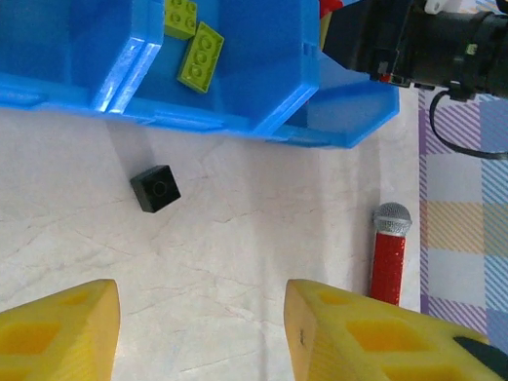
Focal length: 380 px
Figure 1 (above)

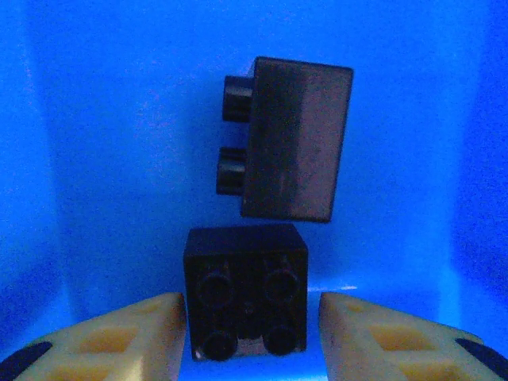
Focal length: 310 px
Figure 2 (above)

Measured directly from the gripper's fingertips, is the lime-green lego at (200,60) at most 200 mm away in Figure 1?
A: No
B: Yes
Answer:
A
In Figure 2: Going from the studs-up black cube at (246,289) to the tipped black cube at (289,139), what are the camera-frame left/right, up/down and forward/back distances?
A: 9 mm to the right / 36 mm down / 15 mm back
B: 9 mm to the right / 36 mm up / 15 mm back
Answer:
B
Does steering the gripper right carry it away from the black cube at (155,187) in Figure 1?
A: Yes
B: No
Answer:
A
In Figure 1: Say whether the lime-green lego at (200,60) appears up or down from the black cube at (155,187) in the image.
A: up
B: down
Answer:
A
